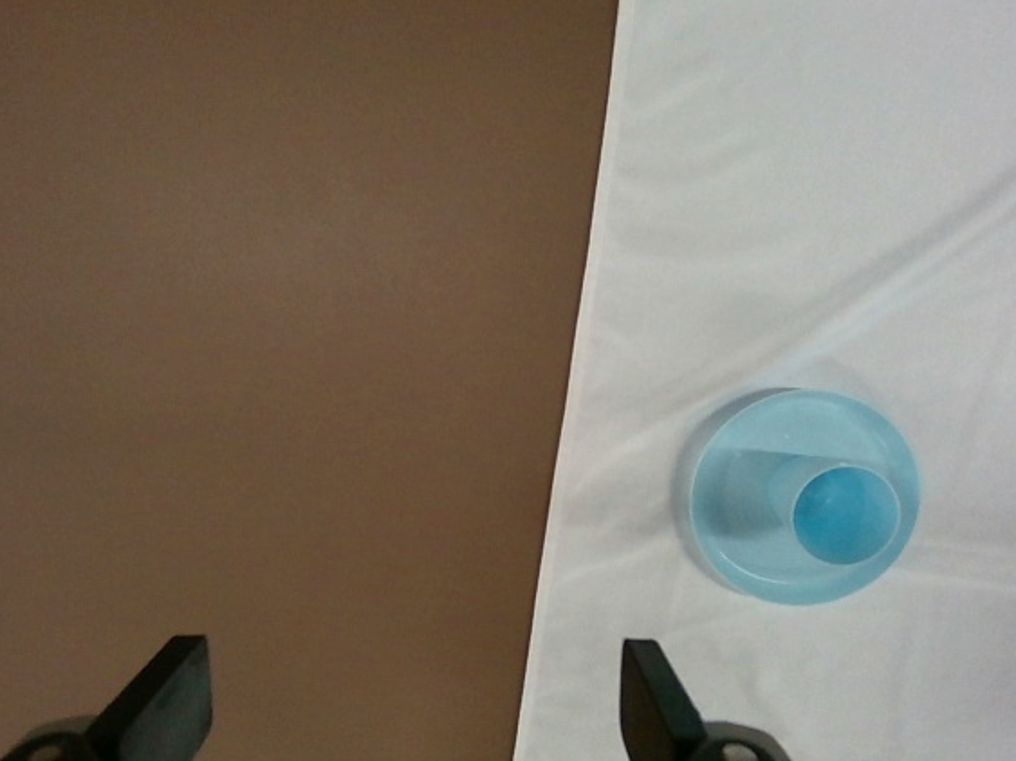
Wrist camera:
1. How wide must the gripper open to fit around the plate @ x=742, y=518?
18.7cm.
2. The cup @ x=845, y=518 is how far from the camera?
53.4cm.
